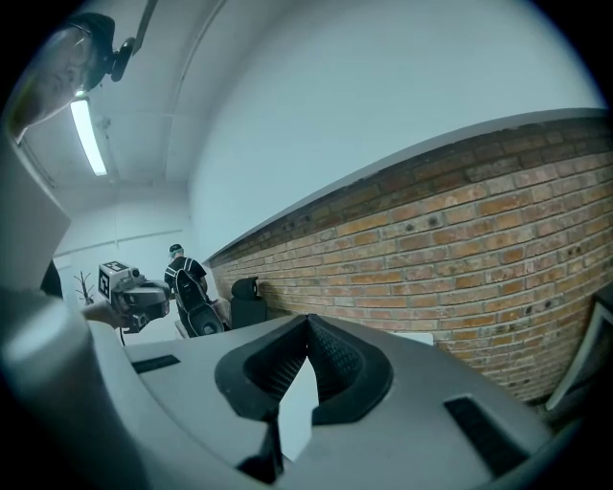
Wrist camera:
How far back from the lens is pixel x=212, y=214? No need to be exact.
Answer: 140cm
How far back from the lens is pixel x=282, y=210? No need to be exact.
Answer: 67cm
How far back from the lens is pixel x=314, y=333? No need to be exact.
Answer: 9cm
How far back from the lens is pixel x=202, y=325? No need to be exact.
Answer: 132cm
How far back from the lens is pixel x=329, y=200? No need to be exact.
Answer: 66cm
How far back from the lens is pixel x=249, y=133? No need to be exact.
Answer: 74cm
